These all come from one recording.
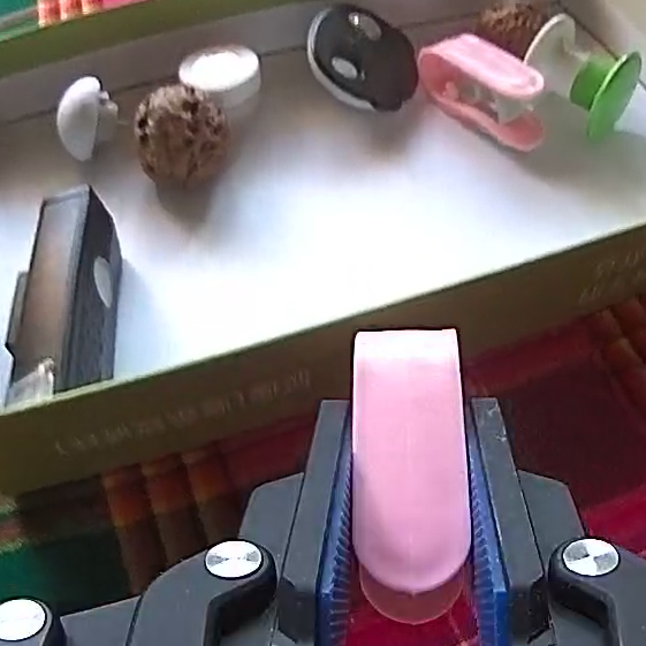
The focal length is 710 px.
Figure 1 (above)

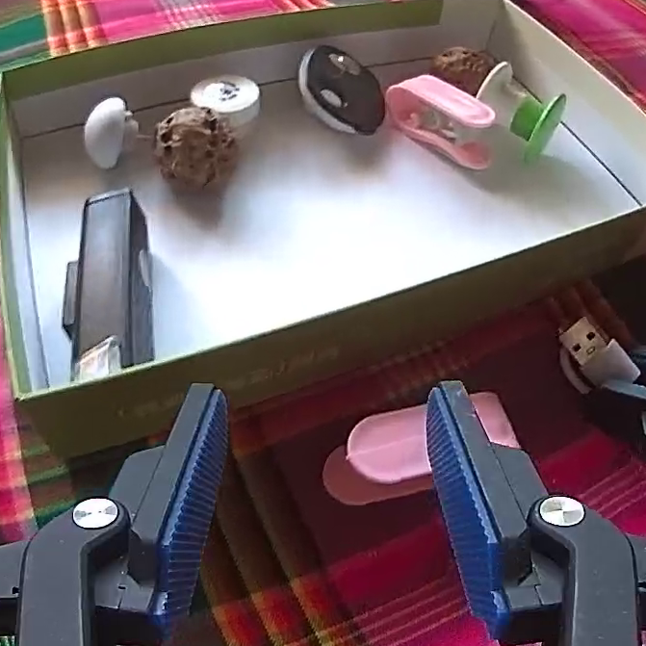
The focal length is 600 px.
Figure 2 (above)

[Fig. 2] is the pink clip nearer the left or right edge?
Right

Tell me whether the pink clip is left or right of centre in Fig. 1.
Right

